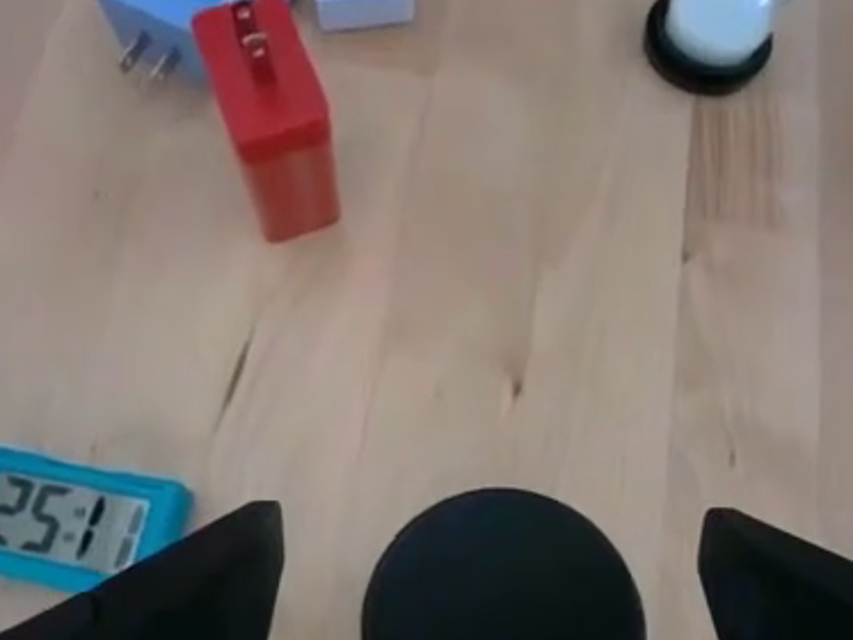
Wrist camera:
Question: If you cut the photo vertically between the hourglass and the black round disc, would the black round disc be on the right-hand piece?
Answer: no

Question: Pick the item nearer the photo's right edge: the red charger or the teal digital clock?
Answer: the red charger

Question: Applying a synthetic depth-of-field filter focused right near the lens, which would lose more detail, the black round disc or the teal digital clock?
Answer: the teal digital clock

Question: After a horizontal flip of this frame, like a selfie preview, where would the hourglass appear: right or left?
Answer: left

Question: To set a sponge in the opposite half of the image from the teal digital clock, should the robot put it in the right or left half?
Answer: right

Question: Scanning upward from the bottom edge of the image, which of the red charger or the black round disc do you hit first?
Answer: the black round disc

